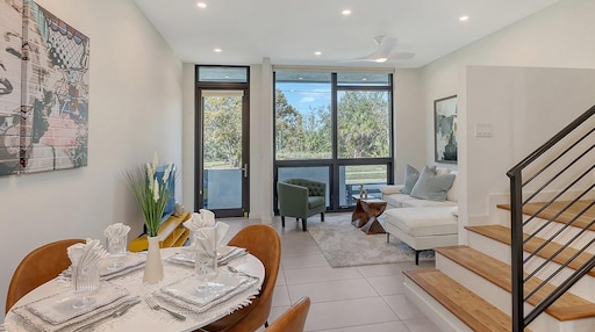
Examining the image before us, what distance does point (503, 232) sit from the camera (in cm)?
280

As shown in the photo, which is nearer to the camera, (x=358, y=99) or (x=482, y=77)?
(x=482, y=77)

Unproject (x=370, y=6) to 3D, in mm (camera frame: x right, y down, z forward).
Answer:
(835, -1827, 3530)

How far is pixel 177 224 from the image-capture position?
13.3 ft

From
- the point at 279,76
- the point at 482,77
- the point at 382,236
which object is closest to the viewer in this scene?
the point at 482,77

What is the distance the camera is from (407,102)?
260 inches

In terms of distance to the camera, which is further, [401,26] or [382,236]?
[382,236]

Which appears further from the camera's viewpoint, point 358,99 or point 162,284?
point 358,99

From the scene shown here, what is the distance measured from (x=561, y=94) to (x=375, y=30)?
2.33 metres

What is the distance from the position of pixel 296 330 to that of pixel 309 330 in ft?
5.22

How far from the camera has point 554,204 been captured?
9.89ft

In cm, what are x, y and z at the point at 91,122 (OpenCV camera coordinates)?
(-162, -35, 260)

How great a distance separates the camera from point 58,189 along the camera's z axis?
7.28 ft

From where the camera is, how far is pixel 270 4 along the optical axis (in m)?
3.53

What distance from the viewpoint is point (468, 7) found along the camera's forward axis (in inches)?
140

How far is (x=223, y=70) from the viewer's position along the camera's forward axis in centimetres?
635

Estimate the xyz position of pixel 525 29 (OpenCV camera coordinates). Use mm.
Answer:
(2947, -1760, 3893)

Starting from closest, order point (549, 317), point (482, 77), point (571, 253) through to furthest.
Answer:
1. point (549, 317)
2. point (571, 253)
3. point (482, 77)

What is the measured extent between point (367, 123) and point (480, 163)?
3801 millimetres

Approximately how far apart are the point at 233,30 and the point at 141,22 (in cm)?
115

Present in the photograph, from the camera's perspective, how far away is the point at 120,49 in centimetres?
310

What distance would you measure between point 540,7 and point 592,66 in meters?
0.98

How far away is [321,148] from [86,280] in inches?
217
